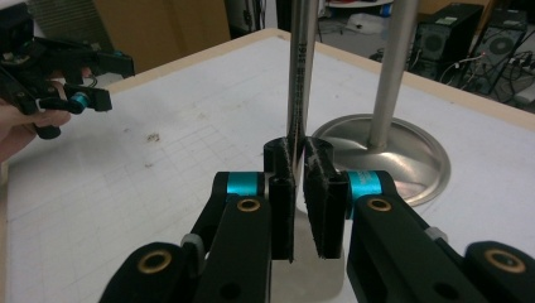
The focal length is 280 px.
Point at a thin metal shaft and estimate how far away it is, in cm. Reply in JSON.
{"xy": [385, 99], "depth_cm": 24.9}
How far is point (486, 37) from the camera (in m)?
1.303
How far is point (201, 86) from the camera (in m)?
0.468
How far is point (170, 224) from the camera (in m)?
0.262
